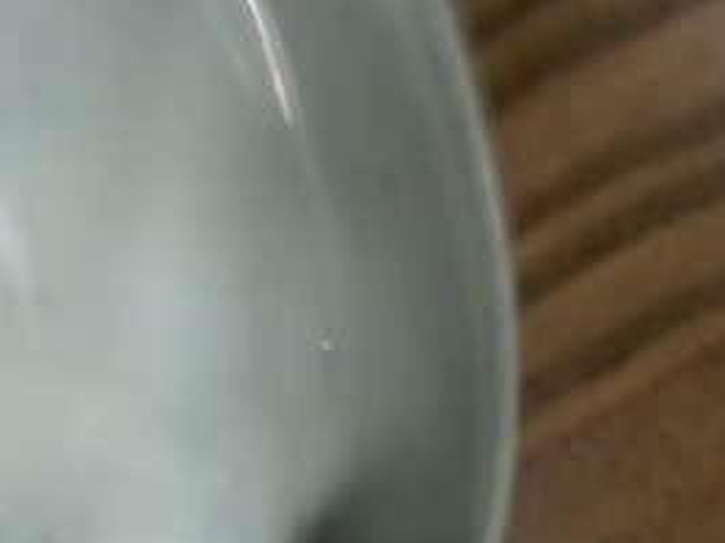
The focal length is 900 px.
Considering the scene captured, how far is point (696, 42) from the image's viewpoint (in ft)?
0.316

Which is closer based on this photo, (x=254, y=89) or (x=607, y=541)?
(x=254, y=89)

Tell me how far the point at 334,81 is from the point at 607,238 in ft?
0.126

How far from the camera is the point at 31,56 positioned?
9.5cm

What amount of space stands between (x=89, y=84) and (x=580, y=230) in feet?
0.193

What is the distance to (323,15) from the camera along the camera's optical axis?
9.5 cm

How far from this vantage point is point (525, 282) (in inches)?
4.47

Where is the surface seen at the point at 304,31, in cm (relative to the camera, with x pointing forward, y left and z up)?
(9.5, 0.6, 2.6)

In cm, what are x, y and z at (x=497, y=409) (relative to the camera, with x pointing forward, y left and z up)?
(12.3, -1.9, -1.9)

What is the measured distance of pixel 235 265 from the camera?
106 millimetres

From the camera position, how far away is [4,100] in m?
0.097

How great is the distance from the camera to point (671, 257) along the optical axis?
11.1 centimetres

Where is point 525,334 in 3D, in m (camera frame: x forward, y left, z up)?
(0.118, -0.022, -0.008)

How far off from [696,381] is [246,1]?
0.255 ft

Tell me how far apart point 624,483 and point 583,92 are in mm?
62

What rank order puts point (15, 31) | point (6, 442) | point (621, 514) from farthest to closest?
point (621, 514) > point (6, 442) > point (15, 31)

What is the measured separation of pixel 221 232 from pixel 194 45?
22mm

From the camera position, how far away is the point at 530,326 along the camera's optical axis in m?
0.117

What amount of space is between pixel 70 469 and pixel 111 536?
0.44 inches

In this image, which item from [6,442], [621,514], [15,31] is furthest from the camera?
[621,514]

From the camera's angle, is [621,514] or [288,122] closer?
[288,122]

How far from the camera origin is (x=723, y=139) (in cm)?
10.3

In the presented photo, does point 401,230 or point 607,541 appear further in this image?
point 607,541
